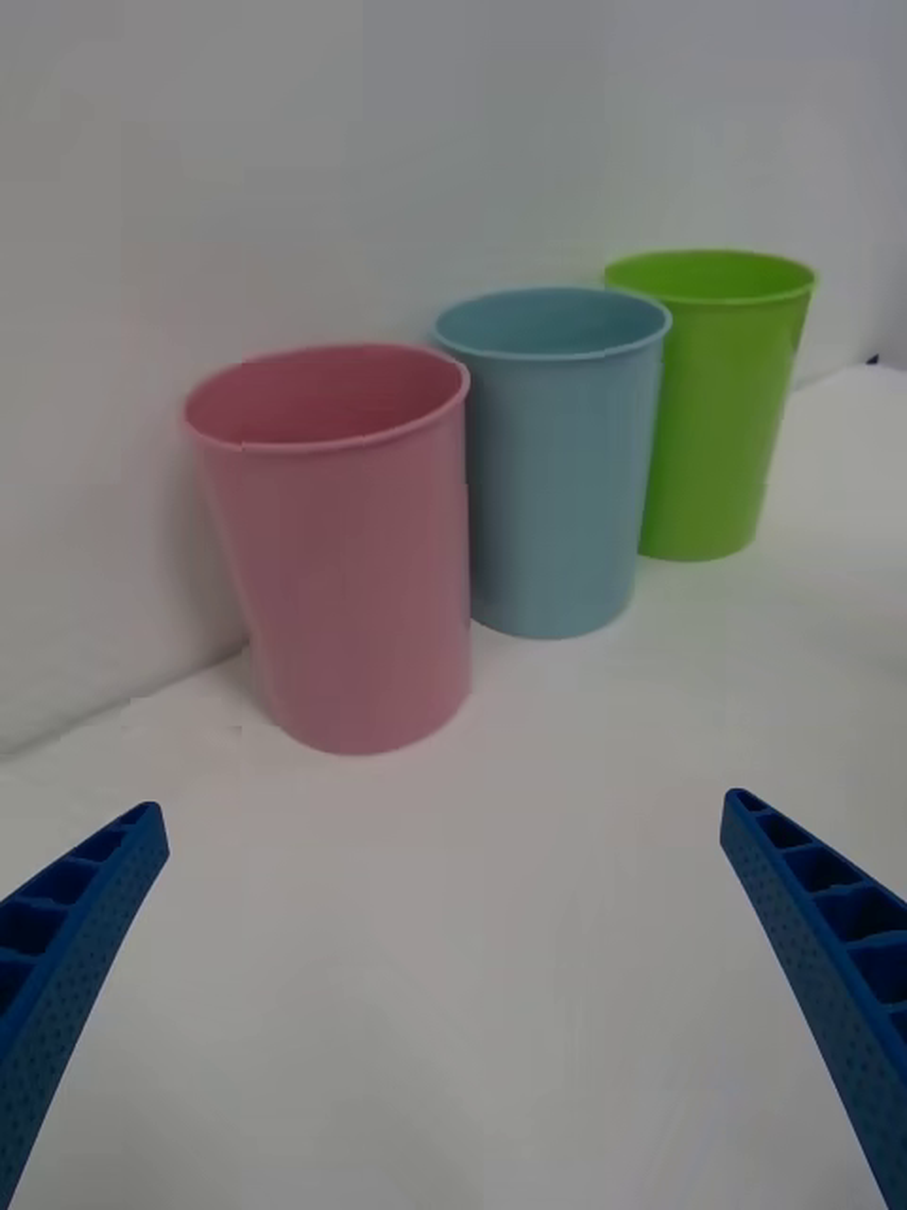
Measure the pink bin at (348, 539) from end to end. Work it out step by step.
Physical size ≈ 26.5 cm
Endpoints: (325, 347), (330, 751)
Apparent size = √((330 − 325)² + (751 − 347)²) = 404 px
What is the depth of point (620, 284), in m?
0.621
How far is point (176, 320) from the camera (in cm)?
44.5
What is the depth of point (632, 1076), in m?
0.320
